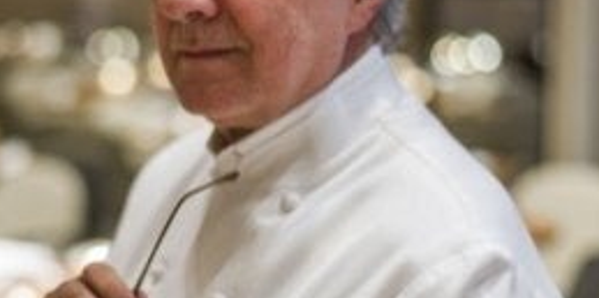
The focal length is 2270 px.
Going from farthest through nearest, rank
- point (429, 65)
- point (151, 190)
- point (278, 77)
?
point (429, 65) → point (151, 190) → point (278, 77)

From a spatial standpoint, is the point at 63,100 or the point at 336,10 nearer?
the point at 336,10

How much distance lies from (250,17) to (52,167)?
6.66 m

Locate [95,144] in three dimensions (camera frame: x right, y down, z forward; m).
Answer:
(-1.00, -0.02, 11.16)

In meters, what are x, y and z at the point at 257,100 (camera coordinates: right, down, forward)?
(-0.03, -0.04, 1.64)

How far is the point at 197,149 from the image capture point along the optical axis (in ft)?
6.42

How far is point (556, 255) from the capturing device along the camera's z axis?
747 cm

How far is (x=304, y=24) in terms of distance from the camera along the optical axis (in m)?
1.63

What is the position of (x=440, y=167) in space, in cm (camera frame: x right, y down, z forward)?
(10, 1, 165)

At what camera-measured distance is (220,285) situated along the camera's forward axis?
171cm

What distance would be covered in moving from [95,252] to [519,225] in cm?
404

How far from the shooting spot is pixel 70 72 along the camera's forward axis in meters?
12.8

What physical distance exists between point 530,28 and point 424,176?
10668mm

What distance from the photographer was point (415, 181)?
164 centimetres

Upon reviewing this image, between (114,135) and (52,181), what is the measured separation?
125 inches

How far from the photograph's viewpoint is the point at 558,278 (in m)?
7.39

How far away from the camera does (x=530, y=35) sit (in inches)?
461

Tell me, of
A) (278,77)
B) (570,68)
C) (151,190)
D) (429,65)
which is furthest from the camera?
(429,65)

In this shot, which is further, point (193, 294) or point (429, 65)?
point (429, 65)

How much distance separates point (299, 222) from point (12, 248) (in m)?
4.21

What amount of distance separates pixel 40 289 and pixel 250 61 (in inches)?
154

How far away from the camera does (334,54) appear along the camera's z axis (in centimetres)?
167

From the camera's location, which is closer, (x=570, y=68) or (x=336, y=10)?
(x=336, y=10)
